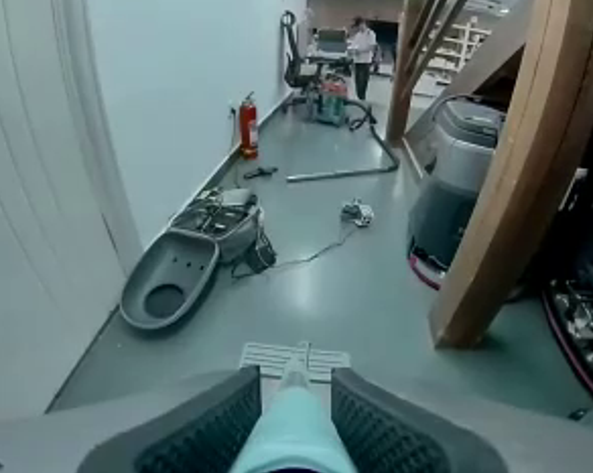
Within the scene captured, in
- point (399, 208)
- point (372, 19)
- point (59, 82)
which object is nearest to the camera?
point (59, 82)

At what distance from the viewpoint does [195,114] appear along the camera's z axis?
6.076ft

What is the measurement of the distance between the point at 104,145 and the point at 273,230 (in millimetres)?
1079

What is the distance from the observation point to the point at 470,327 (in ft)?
3.642

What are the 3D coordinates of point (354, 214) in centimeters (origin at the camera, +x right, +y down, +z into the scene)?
(38.3, -14.5, 200.6)

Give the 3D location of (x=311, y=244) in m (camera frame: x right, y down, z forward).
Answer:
(0.088, 0.048, 1.778)

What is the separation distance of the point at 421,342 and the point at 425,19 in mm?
2499

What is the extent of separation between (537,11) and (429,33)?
1.966 metres

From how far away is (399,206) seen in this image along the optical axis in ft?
7.100

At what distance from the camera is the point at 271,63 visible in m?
3.273

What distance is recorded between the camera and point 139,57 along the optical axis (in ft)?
3.862

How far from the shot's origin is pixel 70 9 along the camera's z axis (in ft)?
2.271

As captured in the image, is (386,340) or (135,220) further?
(135,220)

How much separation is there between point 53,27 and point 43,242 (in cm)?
69.8

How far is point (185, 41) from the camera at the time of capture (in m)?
1.516

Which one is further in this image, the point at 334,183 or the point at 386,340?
the point at 334,183

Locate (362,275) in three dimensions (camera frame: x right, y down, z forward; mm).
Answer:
(344, 204, 1586)

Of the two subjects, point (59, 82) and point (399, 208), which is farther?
point (399, 208)

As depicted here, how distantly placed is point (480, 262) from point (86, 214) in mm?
1412

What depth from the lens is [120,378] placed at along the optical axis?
1047 mm

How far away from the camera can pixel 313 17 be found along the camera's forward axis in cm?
372.3

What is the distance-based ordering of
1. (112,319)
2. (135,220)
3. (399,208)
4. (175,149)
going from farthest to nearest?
(399,208)
(175,149)
(135,220)
(112,319)

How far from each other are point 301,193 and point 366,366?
4.589 feet
